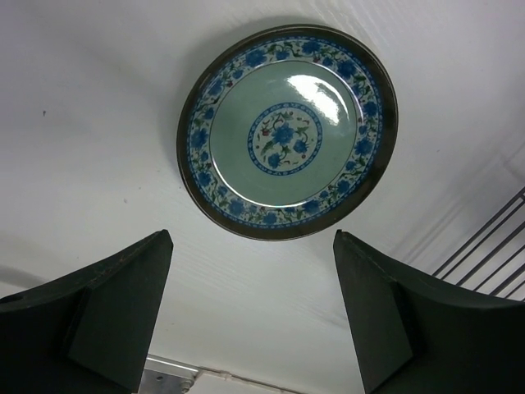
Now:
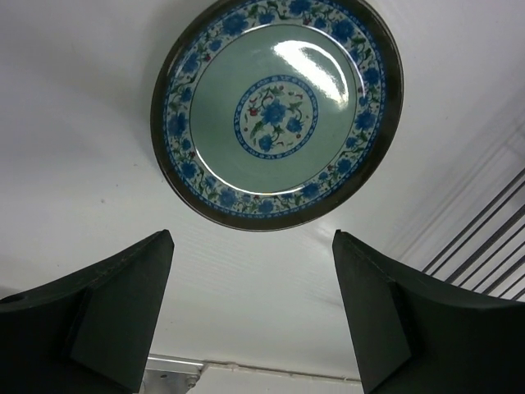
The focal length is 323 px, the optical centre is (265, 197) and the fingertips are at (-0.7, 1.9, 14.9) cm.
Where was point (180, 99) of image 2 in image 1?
[203, 117]
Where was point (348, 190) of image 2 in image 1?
[345, 209]
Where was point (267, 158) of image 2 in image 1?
[274, 174]
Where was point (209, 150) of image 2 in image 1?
[224, 163]
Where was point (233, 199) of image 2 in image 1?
[241, 209]
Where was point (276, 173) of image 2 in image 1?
[282, 188]
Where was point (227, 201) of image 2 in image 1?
[236, 210]
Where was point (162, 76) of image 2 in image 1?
[191, 96]
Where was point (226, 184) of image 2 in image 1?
[237, 194]
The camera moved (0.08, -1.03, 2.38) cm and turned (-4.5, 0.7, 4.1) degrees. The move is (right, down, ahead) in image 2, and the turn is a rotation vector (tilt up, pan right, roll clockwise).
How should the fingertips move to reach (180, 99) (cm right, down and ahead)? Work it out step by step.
Same point in image 1: (203, 117)
Lens distortion: small, but there's too little parallax to triangulate reliably
Depth ≈ 17.0 cm
Right of the camera = (x - centre x) * depth / focal length = (180 - 265) * 17.0 / 323 = -4.5 cm
Down from the camera = (y - centre y) * depth / focal length = (99 - 197) * 17.0 / 323 = -5.2 cm
From the fingertips = (right, down, depth) - fingertips = (-4.5, -5.2, 17.0) - (-0.7, 1.9, 14.9) = (-3.8, -7.1, 2.1) cm
Is that point where the fingertips would close? no
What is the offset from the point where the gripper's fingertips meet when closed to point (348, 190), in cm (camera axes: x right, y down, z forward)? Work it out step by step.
Same point in image 1: (345, 209)
Lens distortion: small
Without the rotation = (345, 209) rotated by (4.5, -0.7, -4.1) degrees = (341, 178)
Shift in y = 178 - 190 = -12 px
Pixels from centre = 178 - 197 = -19 px
Depth = (focal length * move down - pixels from centre * move ahead) / shift = (323 * (-1.03) - (-19) * 2.38) / (-12) = (-332.69 - (-45.22)) / (-12) = -287.47 / (-12) = 24.0 cm
Right of the camera = (x - centre x) * depth / focal length = (348 - 265) * 24.0 / 323 = 6.2 cm
Down from the camera = (y - centre y) * depth / focal length = (190 - 197) * 24.0 / 323 = -0.5 cm
From the fingertips = (right, down, depth) - fingertips = (6.2, -0.5, 24.0) - (-0.7, 1.9, 14.9) = (6.9, -2.4, 9.1) cm
Is that point where the fingertips would close? no
